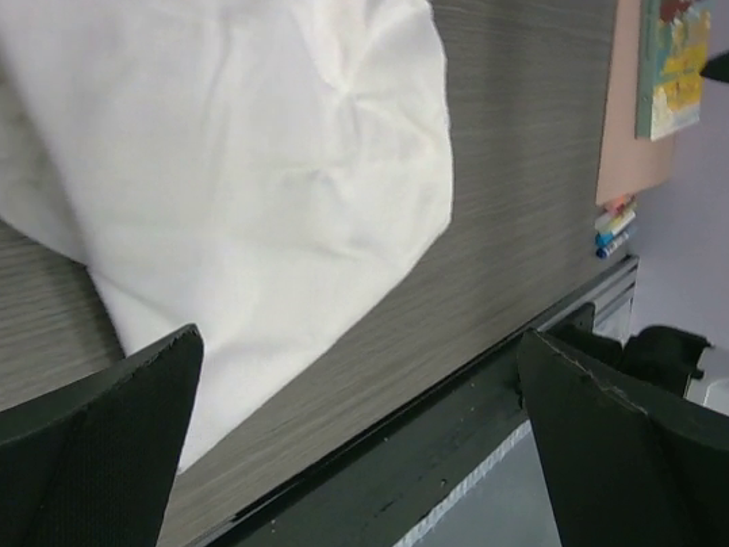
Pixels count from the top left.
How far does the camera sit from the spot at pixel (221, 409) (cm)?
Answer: 24.9 cm
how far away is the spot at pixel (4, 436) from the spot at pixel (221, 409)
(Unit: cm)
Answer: 18.1 cm
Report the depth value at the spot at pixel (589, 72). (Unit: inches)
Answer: 21.5 in
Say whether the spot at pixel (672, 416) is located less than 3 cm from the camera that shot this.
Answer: No
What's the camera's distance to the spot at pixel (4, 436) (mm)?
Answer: 73 mm
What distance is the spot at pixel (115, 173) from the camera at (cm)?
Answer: 17.4 cm
